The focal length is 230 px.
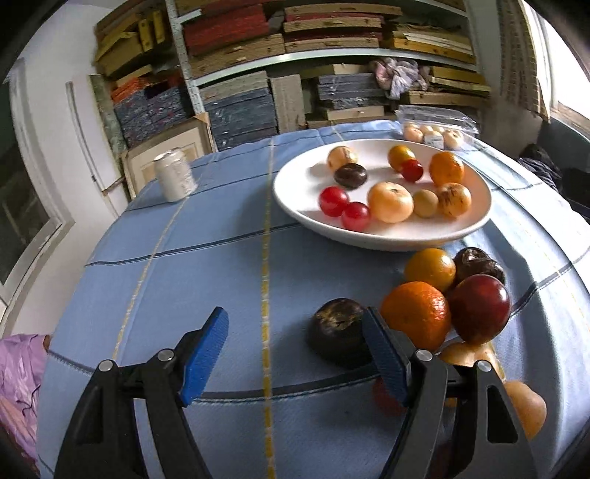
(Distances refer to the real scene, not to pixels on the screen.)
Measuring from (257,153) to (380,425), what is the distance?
506 mm

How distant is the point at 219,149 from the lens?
48.79 inches

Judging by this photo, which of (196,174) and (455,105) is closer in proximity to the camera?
(196,174)

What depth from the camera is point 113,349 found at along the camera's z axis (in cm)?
15.5

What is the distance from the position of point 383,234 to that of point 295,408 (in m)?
0.159

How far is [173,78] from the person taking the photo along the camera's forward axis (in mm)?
1010

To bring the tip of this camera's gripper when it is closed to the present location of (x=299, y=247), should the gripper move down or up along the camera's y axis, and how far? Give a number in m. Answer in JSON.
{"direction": "up", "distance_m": 0.038}

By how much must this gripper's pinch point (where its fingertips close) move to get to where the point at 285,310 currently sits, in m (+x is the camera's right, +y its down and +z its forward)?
(-0.008, 0.010, 0.038)

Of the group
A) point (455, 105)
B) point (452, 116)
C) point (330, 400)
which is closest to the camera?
point (330, 400)

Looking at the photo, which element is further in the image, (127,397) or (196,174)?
(196,174)

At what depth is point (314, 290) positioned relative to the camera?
17.7 cm

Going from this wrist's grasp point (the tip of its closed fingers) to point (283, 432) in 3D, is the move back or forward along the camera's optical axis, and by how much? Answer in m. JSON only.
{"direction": "back", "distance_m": 0.029}

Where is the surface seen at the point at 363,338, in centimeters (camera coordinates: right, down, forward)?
(3.9, 5.1, 12.1)

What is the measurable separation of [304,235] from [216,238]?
10.5 centimetres

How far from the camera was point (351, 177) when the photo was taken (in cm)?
25.6

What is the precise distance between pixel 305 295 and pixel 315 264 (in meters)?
0.034

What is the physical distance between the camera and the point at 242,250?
22.9 centimetres

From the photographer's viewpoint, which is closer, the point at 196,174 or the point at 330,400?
the point at 330,400

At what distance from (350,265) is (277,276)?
6.3 centimetres

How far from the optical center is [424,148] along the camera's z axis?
0.282m

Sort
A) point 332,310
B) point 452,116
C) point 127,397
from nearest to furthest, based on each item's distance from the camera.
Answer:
point 127,397, point 332,310, point 452,116

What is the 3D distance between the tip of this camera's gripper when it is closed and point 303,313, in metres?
0.035

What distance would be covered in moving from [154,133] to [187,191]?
1251mm

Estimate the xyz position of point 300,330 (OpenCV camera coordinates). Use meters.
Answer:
(0.003, 0.056, 0.153)

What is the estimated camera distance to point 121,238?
1.001ft

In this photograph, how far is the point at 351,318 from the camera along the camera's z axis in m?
0.130

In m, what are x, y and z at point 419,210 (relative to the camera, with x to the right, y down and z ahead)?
(0.119, -0.039, 0.195)
